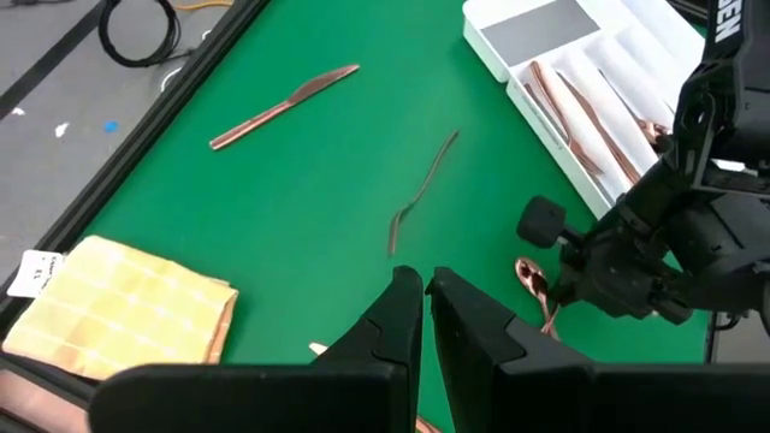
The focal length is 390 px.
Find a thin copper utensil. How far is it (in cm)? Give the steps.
Position in the image: (325, 79)
Endpoints: (210, 146), (351, 65)
Span in the image = sqrt((351 - 210)^2 + (146 - 65)^2) = 163 px
Actual span: about 22.3 cm
Distance from the camera = focal length * actual span / span in the image = 390 * 22.3 / 163 = 53.4 cm
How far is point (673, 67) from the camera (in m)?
0.566
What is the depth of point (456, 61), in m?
0.576
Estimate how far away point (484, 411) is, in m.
0.067
